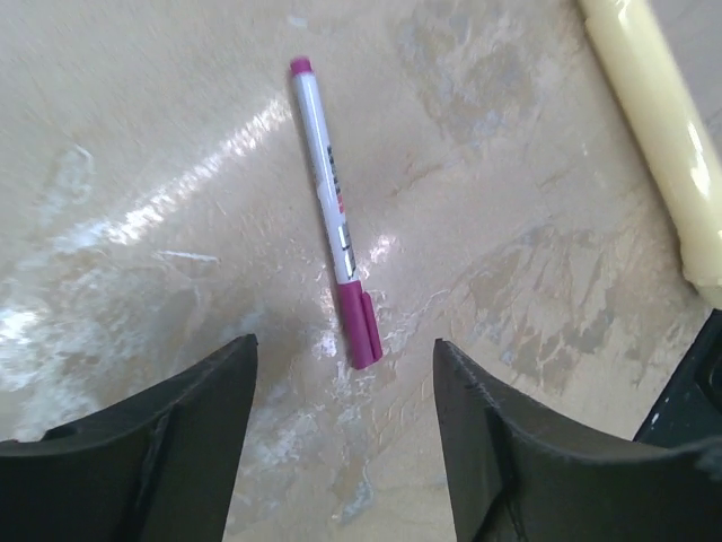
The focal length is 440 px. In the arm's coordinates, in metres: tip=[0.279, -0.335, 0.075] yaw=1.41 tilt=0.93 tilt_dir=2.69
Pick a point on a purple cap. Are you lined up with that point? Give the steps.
Purple cap: at (357, 307)
Spot straight below the gripper: (304, 331)
Error right in the image: about 0.024 m
Error up in the image: about 0.011 m
Image right, in the arm's axes = (cos(yaw), sin(yaw)) = (cos(1.41), sin(1.41)) = (0.160, 0.987)
Image up, in the arm's axes = (-sin(yaw), cos(yaw)) = (-0.987, 0.160)
Move = error right * image right + error up * image up = 0.024 * (0.160, 0.987) + 0.011 * (-0.987, 0.160) = (-0.007, 0.025) m
Goal = tip + move = (0.279, -0.335) + (-0.007, 0.025) = (0.272, -0.310) m
Length of the move = sqrt((-0.007)^2 + 0.025^2) = 0.026 m
Lined up (within 0.02 m)? 0.026 >= 0.02, so no
